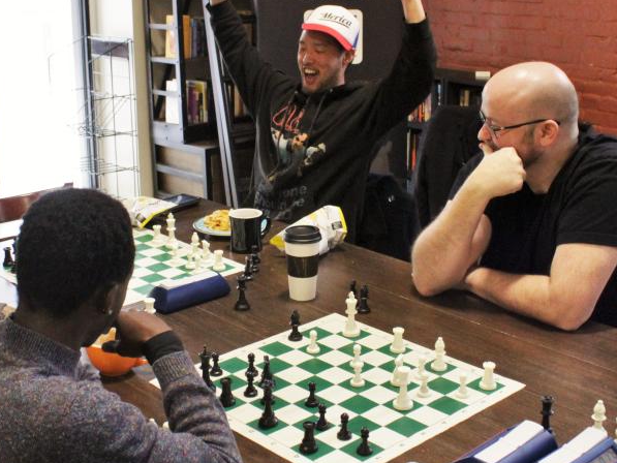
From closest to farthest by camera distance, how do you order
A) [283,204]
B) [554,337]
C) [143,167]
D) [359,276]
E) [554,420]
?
[554,420] < [554,337] < [359,276] < [283,204] < [143,167]

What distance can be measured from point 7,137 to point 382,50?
286cm

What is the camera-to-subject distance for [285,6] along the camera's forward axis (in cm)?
483

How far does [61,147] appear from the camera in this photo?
662 centimetres

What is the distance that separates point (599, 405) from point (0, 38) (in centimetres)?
520

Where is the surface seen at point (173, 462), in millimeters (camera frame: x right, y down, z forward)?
(-197, 337, 1449)

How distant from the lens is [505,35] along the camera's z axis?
5272 mm

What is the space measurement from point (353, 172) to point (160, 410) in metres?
1.64

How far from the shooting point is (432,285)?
246 cm

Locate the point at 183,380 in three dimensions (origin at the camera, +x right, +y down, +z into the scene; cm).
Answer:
(-20, 24, 163)

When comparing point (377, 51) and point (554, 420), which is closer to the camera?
point (554, 420)

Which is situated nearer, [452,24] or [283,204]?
[283,204]

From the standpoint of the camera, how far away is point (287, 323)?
2.33 meters

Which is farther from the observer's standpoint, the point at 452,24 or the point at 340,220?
the point at 452,24

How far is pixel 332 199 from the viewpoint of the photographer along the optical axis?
337cm

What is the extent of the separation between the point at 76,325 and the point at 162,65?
4572 mm

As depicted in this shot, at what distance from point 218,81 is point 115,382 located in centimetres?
353

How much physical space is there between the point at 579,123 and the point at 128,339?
1.37 meters

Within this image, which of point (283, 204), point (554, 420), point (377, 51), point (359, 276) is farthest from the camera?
point (377, 51)

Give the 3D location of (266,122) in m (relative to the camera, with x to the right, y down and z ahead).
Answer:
(-0.15, -0.39, 3.61)

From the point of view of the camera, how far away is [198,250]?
9.08 ft

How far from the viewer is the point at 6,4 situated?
6.07 m

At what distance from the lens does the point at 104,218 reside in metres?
1.44
